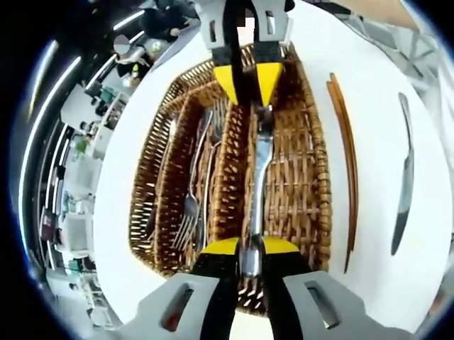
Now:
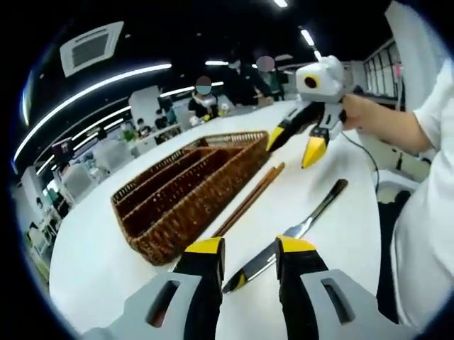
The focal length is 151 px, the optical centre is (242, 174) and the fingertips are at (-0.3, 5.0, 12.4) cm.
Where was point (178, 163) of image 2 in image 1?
[179, 133]
